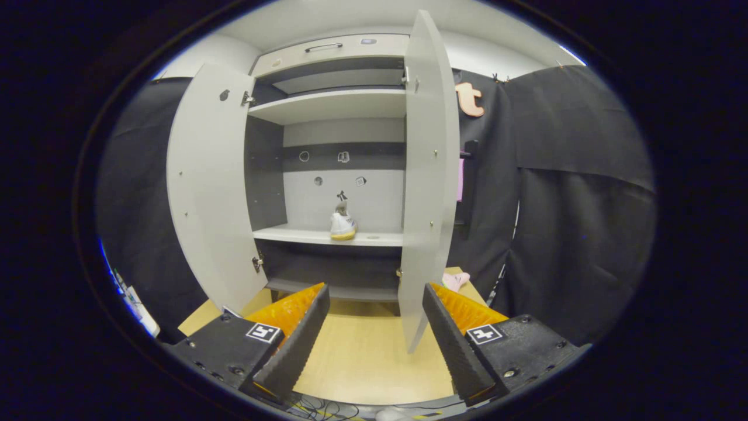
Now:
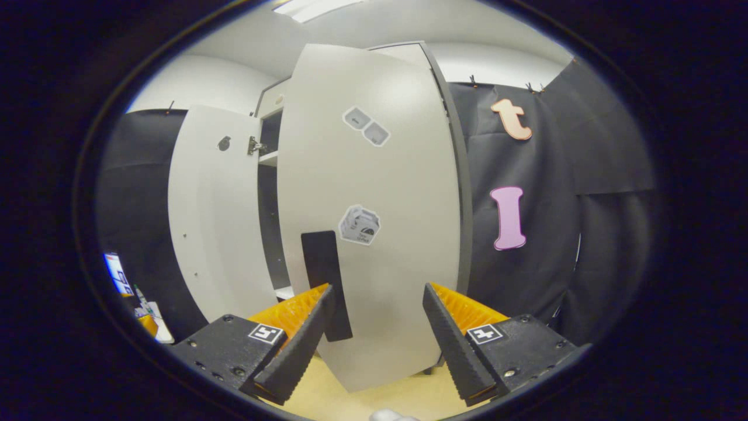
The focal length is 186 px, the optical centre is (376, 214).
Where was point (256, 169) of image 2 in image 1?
[246, 118]
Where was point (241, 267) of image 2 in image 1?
[227, 207]
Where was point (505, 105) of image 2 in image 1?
[465, 87]
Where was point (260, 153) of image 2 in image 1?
[250, 105]
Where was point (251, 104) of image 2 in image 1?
[245, 67]
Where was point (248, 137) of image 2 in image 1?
[243, 91]
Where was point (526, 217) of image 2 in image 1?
[469, 179]
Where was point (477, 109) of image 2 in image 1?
hidden
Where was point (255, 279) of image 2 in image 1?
[237, 220]
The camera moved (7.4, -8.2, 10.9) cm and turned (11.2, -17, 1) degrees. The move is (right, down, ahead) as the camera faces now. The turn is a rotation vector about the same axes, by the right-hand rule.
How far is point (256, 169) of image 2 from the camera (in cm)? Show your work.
In image 1: (246, 118)
Lens distortion: too large to triangulate
Depth by eye: about 42.5 cm
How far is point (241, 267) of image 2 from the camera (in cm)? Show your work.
In image 1: (227, 207)
Lens distortion: too large to triangulate
Depth by eye: about 36.3 cm
